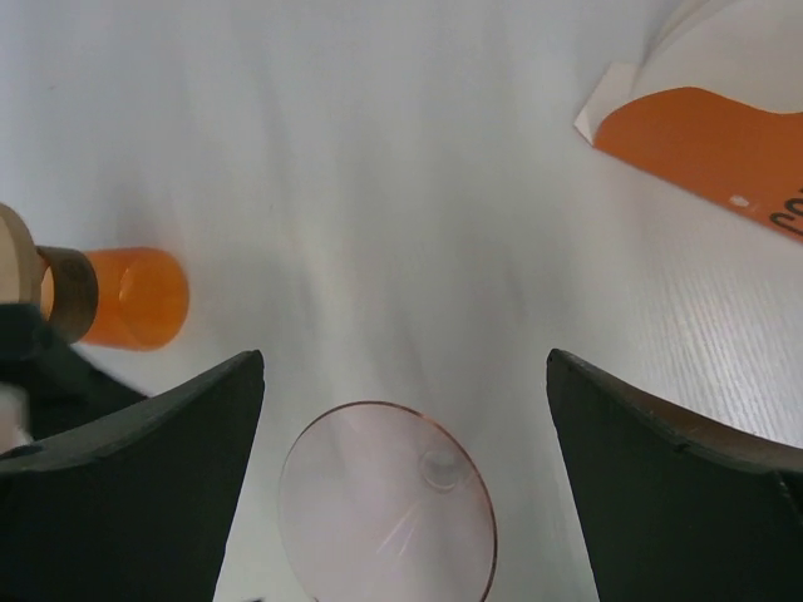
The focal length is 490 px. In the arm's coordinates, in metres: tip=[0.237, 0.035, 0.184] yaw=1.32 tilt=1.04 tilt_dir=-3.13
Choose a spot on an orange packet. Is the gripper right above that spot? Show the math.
Orange packet: pixel (703, 139)
Going straight down, the gripper lands at: (518, 356)
Gap right in the picture ≈ 0.097 m
Gap up in the picture ≈ 0.096 m
Picture right, in the arm's axes = (cos(yaw), sin(yaw)) = (cos(1.32), sin(1.32)) = (0.248, 0.969)
Picture up, in the arm's axes = (-sin(yaw), cos(yaw)) = (-0.969, 0.248)
Move = gap right × picture right + gap up × picture up = 0.097 × (0.248, 0.969) + 0.096 × (-0.969, 0.248) = (-0.069, 0.118) m
New position = tip + move = (0.237, 0.035) + (-0.069, 0.118) = (0.168, 0.153) m
Distance to move = √((-0.069)² + 0.118²) = 0.137 m
Lined up (within 0.02 m)? 0.137 ≥ 0.02, so no
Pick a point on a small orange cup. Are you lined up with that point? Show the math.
Small orange cup: pixel (127, 300)
Going straight down, the gripper lands at: (518, 356)
Gap right in the picture ≈ -0.274 m
Gap up in the picture ≈ 0.041 m
Picture right, in the arm's axes = (cos(yaw), sin(yaw)) = (cos(1.32), sin(1.32)) = (0.248, 0.969)
Picture up, in the arm's axes = (-sin(yaw), cos(yaw)) = (-0.969, 0.248)
Move = gap right × picture right + gap up × picture up = -0.274 × (0.248, 0.969) + 0.041 × (-0.969, 0.248) = (-0.108, -0.255) m
New position = tip + move = (0.237, 0.035) + (-0.108, -0.255) = (0.129, -0.220) m
Distance to move = √((-0.108)² + (-0.255)²) = 0.277 m
Lined up (within 0.02 m)? 0.277 ≥ 0.02, so no
